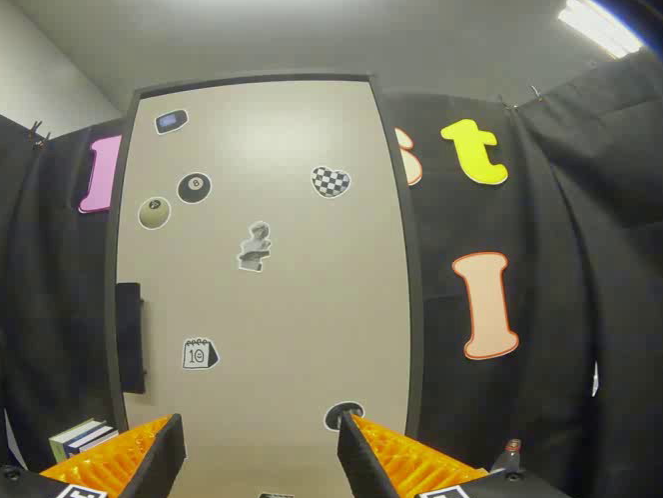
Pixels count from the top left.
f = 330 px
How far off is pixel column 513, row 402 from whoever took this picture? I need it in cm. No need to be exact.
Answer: Around 74 cm.
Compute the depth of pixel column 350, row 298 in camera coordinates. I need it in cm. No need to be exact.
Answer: Around 36 cm.
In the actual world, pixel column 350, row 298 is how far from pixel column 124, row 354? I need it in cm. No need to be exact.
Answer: Around 27 cm.
